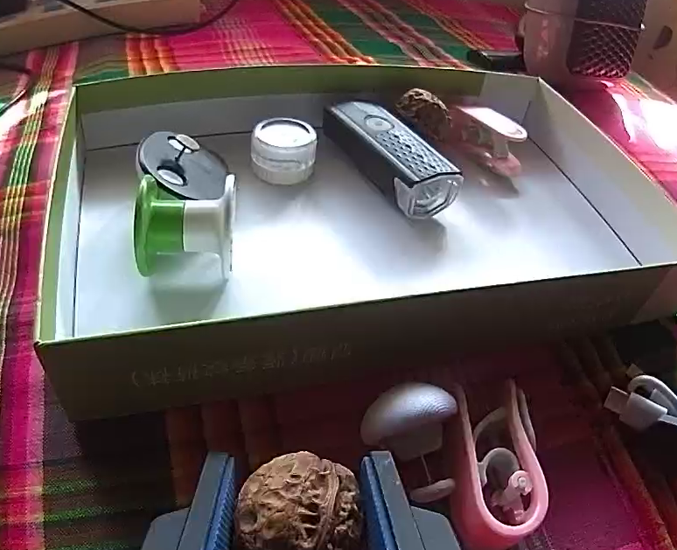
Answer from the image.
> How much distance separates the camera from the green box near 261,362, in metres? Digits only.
0.136
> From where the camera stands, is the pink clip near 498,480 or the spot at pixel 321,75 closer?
pink clip near 498,480
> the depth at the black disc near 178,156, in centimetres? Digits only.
19.4
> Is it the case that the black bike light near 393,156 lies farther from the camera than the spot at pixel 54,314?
Yes
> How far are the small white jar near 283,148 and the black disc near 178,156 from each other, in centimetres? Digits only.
4.2
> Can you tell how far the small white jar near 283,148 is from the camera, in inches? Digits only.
8.3
